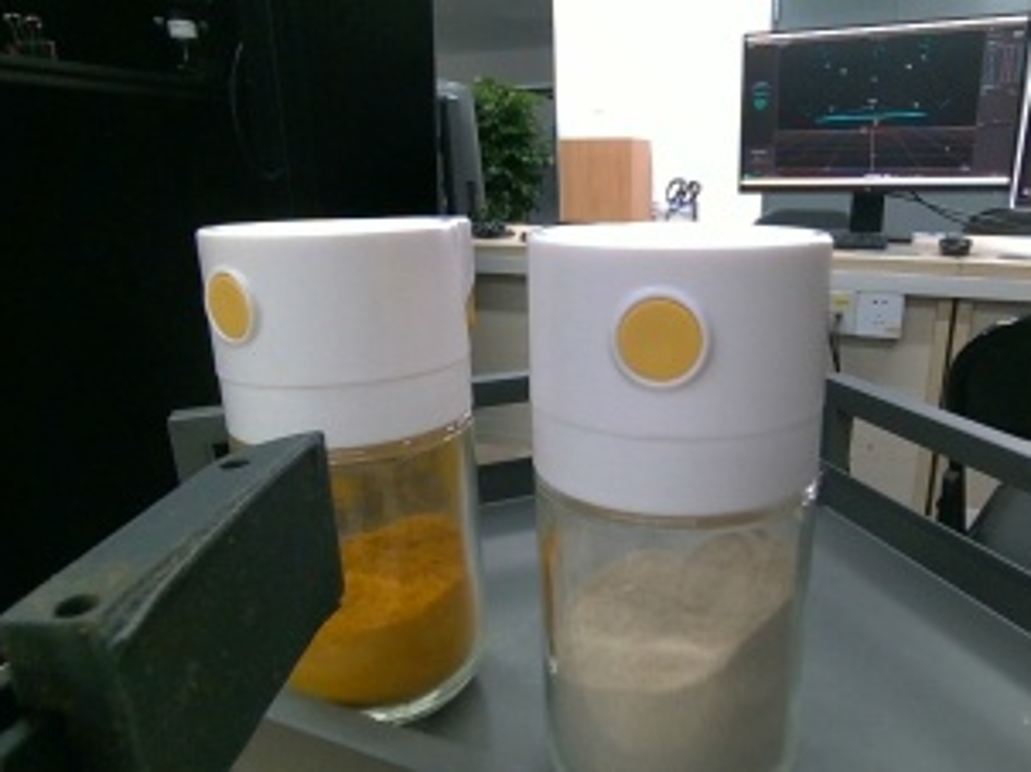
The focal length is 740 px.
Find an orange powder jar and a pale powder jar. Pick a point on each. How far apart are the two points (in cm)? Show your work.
Orange powder jar: at (363, 462), depth ≈ 18.1 cm
Pale powder jar: at (677, 514), depth ≈ 14.6 cm
Difference in the image plane ≈ 7.4 cm
Depth difference = 18.1 - 14.6 = 3.5 cm
Total distance = sqrt(difference in the image plane^2 + depth difference^2) = sqrt(7.4^2 + 3.5^2) = 8.2 cm
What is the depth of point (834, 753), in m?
0.207
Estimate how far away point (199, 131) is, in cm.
137.5
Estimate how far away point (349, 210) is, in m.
1.441
